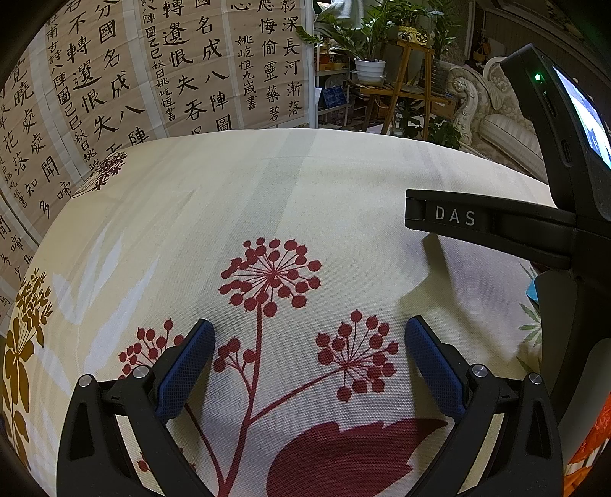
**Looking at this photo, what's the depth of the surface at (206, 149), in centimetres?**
It's roughly 22.6 centimetres from the lens.

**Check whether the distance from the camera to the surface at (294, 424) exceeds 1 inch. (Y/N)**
Y

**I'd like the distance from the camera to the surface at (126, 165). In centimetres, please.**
Depth: 22.9 centimetres.

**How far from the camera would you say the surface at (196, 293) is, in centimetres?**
12.3 centimetres, roughly.

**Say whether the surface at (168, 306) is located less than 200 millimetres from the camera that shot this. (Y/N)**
Y

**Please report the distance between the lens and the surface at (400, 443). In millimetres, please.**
Approximately 75 millimetres.

